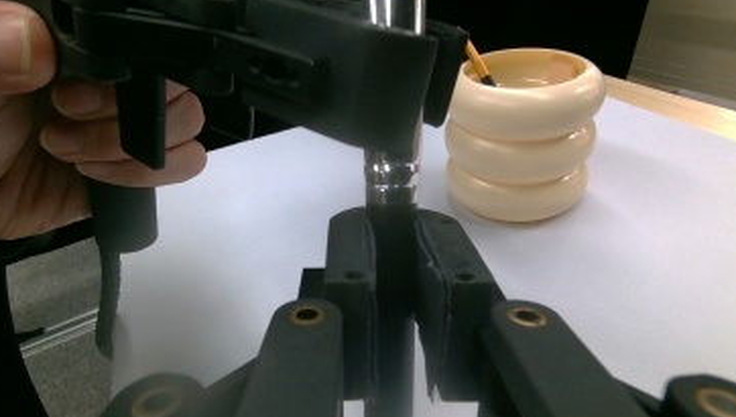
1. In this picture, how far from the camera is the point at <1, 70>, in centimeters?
Estimated at 11.0 cm.
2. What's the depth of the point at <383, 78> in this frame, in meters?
0.087 m or so.
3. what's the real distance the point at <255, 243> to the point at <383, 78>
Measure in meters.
That's roughly 0.276 m.
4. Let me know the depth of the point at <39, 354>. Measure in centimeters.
It's roughly 125.0 cm from the lens.
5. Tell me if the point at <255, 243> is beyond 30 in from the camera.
no
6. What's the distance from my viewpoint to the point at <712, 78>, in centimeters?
Close to 131.4 cm.
